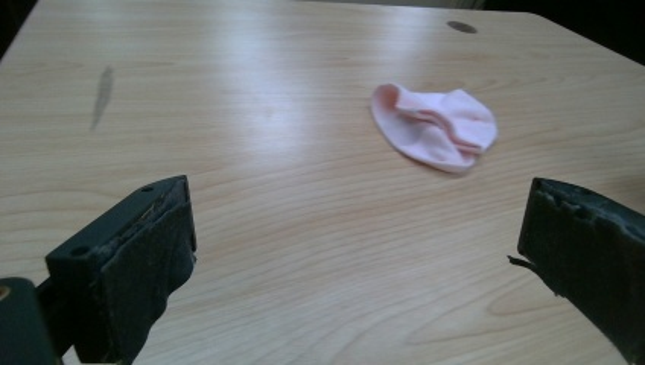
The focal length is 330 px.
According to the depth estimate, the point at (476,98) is 34cm from the camera.
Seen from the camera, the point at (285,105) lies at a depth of 27cm.
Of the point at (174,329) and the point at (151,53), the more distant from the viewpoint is the point at (151,53).
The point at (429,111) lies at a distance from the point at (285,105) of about 11cm.
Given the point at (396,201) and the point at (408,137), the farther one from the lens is the point at (408,137).
